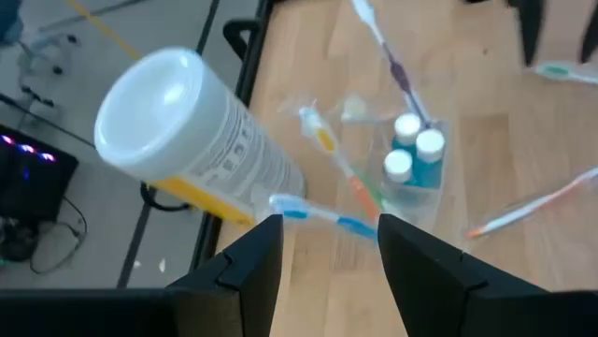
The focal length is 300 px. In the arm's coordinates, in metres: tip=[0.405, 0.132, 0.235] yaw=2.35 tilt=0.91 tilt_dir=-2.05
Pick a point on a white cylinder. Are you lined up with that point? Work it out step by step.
White cylinder: pixel (181, 136)
Where the gripper would land if lowered straight down: (397, 296)
Gap right in the image ≈ -0.108 m
Gap up in the image ≈ 0.083 m
Image right, in the arm's axes = (cos(yaw), sin(yaw)) = (cos(2.35), sin(2.35)) = (-0.703, 0.711)
Image up, in the arm's axes = (-sin(yaw), cos(yaw)) = (-0.711, -0.703)
Move = gap right × image right + gap up × image up = -0.108 × (-0.703, 0.711) + 0.083 × (-0.711, -0.703) = (0.017, -0.135) m
Target = tip + move = (0.405, 0.132) + (0.017, -0.135) = (0.422, -0.003) m
Length of the move = √(0.017² + (-0.135)²) = 0.136 m
Lined up (within 0.02 m)? 0.136 ≥ 0.02, so no
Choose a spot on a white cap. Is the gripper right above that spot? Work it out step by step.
White cap: pixel (431, 139)
Where the gripper would land if lowered straight down: (397, 296)
Gap right in the image ≈ 0.054 m
Gap up in the image ≈ 0.111 m
Image right, in the arm's axes = (cos(yaw), sin(yaw)) = (cos(2.35), sin(2.35)) = (-0.703, 0.711)
Image up, in the arm's axes = (-sin(yaw), cos(yaw)) = (-0.711, -0.703)
Move = gap right × image right + gap up × image up = 0.054 × (-0.703, 0.711) + 0.111 × (-0.711, -0.703) = (-0.117, -0.040) m
Target = tip + move = (0.405, 0.132) + (-0.117, -0.040) = (0.288, 0.092) m
Length of the move = √((-0.117)² + (-0.040)²) = 0.124 m
Lined up (within 0.02 m)? 0.124 ≥ 0.02, so no
